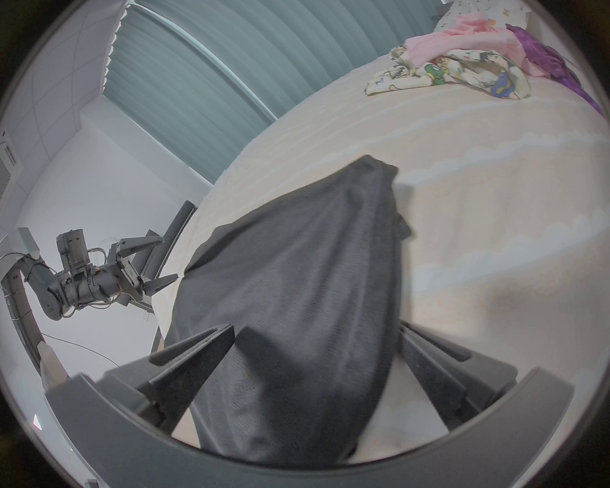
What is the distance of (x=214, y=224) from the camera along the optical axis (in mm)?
409

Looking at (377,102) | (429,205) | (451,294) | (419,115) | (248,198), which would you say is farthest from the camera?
(248,198)

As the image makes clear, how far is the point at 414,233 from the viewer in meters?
0.09

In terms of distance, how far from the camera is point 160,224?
1.91 meters

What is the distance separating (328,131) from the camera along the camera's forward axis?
0.829 ft

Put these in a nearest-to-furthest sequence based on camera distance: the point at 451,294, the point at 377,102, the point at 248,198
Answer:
the point at 451,294
the point at 377,102
the point at 248,198

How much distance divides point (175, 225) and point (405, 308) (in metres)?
2.59

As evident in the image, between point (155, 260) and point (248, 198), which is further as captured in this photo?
point (155, 260)

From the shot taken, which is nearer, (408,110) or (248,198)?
(408,110)

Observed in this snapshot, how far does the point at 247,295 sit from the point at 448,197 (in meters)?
0.16

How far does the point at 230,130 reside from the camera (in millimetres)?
1508

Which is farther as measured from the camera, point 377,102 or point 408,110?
point 377,102

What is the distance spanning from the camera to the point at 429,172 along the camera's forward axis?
3.88 inches

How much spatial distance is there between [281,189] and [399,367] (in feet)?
0.78

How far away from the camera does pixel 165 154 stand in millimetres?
1722

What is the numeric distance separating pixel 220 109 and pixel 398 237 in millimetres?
2050

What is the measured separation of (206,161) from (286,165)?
233.8cm

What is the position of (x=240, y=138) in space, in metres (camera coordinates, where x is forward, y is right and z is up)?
(1.596, -0.716, 1.196)

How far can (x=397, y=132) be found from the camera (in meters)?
0.14

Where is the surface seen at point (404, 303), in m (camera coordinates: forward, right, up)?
(0.074, 0.051, -0.030)

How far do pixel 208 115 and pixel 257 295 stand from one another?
2142mm

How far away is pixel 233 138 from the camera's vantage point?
1.61 m

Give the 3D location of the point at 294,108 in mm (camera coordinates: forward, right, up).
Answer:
(873, -67, 872)
